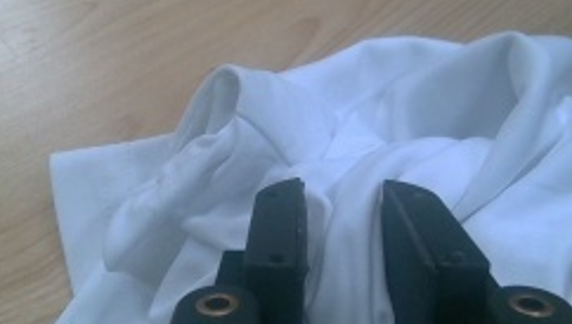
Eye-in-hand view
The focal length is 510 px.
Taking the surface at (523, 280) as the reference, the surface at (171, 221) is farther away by 0.023 meters.
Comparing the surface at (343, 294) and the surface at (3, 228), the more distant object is the surface at (3, 228).
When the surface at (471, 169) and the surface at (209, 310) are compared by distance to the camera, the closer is the surface at (209, 310).
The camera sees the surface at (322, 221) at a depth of 0.094 meters.
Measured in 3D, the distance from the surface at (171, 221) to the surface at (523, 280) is 0.069 meters.
